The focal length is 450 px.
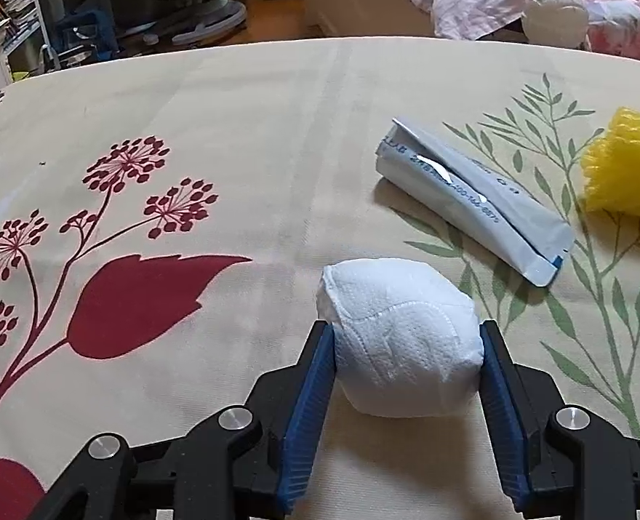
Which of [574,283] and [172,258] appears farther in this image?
[172,258]

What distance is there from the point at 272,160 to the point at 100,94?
0.20 meters

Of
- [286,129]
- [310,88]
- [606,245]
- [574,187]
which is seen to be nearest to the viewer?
[606,245]

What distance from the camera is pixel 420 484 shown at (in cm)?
11.8

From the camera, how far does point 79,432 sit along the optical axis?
13.9cm

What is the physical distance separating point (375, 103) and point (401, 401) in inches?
7.85

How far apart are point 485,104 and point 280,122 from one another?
12.6cm

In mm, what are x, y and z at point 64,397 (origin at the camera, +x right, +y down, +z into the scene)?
(-102, 54, 149)

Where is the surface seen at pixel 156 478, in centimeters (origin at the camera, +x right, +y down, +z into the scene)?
(-3.1, 3.9, 7.1)

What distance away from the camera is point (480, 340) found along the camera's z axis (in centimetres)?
10.2

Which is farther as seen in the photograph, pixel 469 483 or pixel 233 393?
pixel 233 393

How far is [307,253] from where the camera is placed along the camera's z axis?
184mm

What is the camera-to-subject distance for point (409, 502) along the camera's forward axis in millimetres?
115

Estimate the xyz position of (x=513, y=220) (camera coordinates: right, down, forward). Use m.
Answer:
(0.076, -0.015, 0.165)

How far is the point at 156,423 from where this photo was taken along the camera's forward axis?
0.14 meters

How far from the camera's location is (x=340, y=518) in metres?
0.11

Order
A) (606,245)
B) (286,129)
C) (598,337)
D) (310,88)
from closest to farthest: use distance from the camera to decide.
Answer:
1. (598,337)
2. (606,245)
3. (286,129)
4. (310,88)

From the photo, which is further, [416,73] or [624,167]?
[416,73]

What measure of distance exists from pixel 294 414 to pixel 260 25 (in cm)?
246.1

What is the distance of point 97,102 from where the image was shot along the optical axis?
0.31m

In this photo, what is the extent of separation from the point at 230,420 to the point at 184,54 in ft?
1.19

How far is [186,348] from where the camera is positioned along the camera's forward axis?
0.524 feet

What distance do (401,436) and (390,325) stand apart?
0.143 feet
